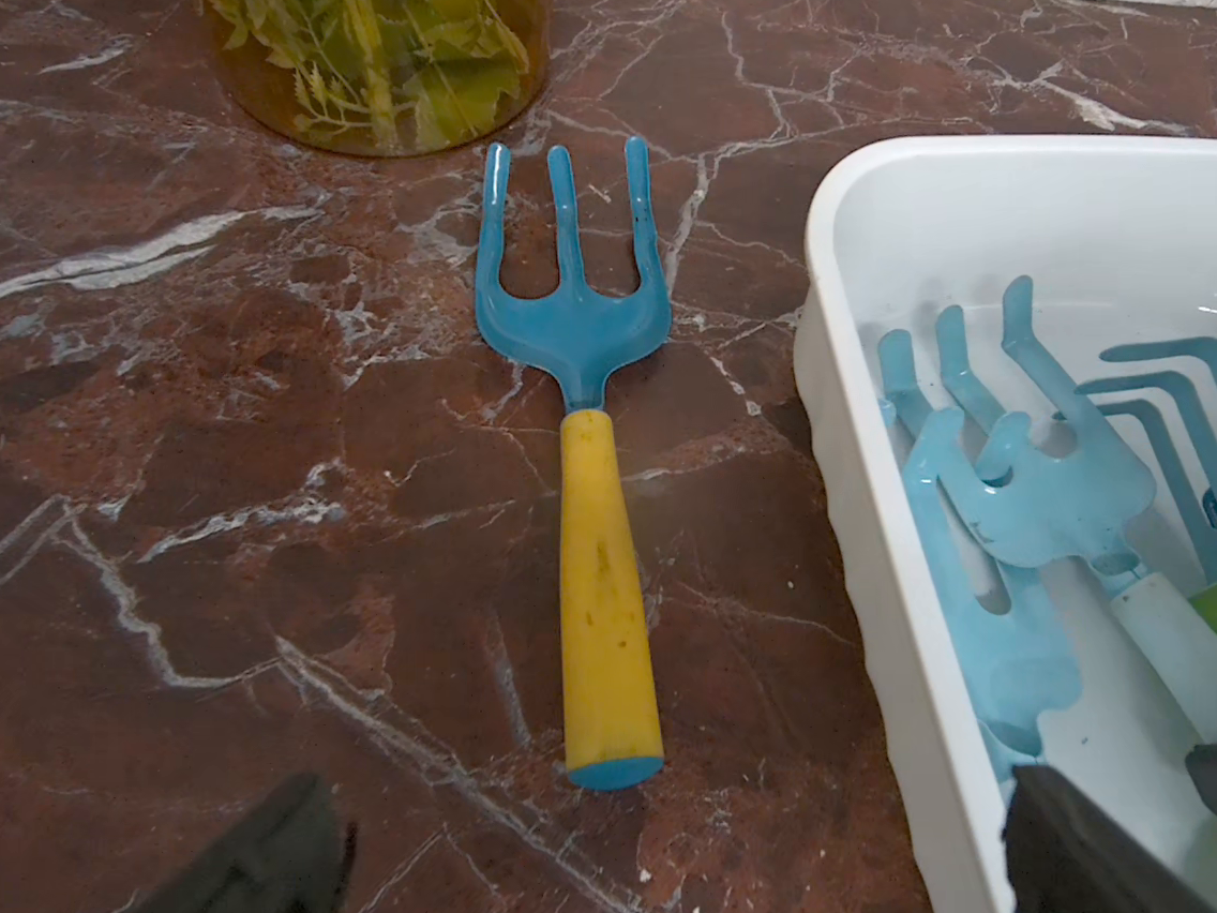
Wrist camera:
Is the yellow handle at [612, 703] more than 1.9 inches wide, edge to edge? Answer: no
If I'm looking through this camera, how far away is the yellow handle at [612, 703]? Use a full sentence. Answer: The z-distance from the camera to the yellow handle at [612, 703] is 7.2 inches.
